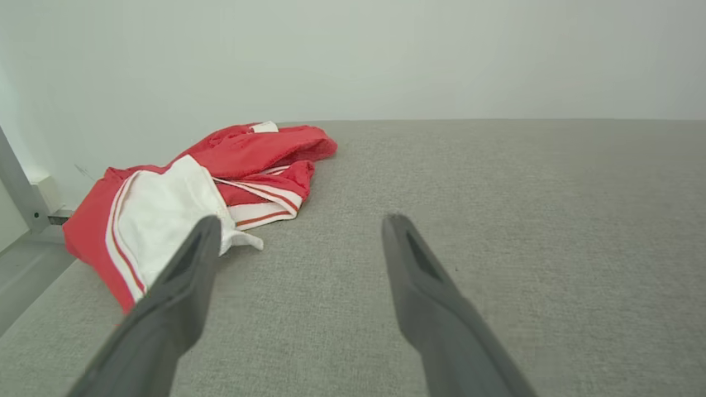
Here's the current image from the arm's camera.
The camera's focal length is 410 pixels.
In the depth comparison of the spot at pixel (575, 31) and the red garment located at (230, 173), the closer one is the red garment located at (230, 173).
Of the metal post located at (3, 162) and the spot at pixel (238, 204), the one sitting further away is the metal post located at (3, 162).
A straight line from the red garment located at (230, 173) to the metal post located at (3, 162) would be 722 mm long.
Relative to the spot at pixel (641, 275), the spot at pixel (391, 35) is further back by 382 mm.
When the spot at pixel (284, 309) and the spot at pixel (102, 39) are compared by distance to the camera, the closer is the spot at pixel (284, 309).
The spot at pixel (95, 202) is at a depth of 310 mm.
